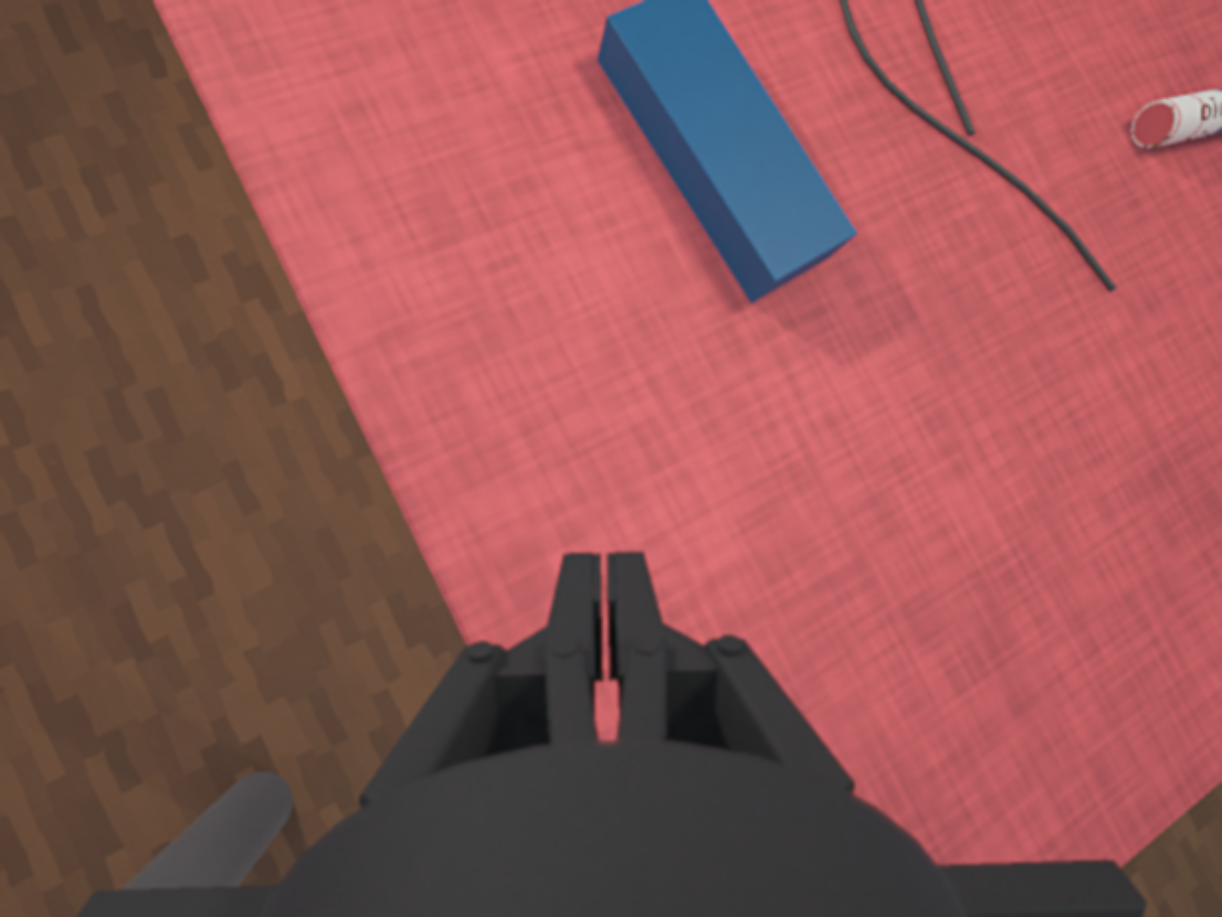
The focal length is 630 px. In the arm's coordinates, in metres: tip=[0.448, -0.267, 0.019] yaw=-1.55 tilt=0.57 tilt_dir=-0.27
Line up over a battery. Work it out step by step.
Battery: pixel (1179, 119)
Where the gripper would land: (562, 577)
Gap right in the image ≈ 0.299 m
Gap up in the image ≈ 0.212 m
Image right, in the arm's axes = (cos(yaw), sin(yaw)) = (cos(-1.55), sin(-1.55)) = (0.021, -1.000)
Image up, in the arm's axes = (-sin(yaw), cos(yaw)) = (1.000, 0.021)
Move = gap right × image right + gap up × image up = 0.299 × (0.021, -1.000) + 0.212 × (1.000, 0.021) = (0.218, -0.295) m
Target = tip + move = (0.448, -0.267) + (0.218, -0.295) = (0.666, -0.562) m
Distance to move = √(0.218² + (-0.295)²) = 0.367 m
Already lined up (within 0.02 m)? 0.367 ≥ 0.02, so no
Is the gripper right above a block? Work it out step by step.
Block: pixel (722, 142)
Where the gripper would land: (562, 577)
Gap right in the image ≈ 0.062 m
Gap up in the image ≈ 0.169 m
Image right, in the arm's axes = (cos(yaw), sin(yaw)) = (cos(-1.55), sin(-1.55)) = (0.021, -1.000)
Image up, in the arm's axes = (-sin(yaw), cos(yaw)) = (1.000, 0.021)
Move = gap right × image right + gap up × image up = 0.062 × (0.021, -1.000) + 0.169 × (1.000, 0.021) = (0.170, -0.058) m
Target = tip + move = (0.448, -0.267) + (0.170, -0.058) = (0.618, -0.325) m
Distance to move = √(0.170² + (-0.058)²) = 0.180 m
Lined up (within 0.02 m)? 0.180 ≥ 0.02, so no
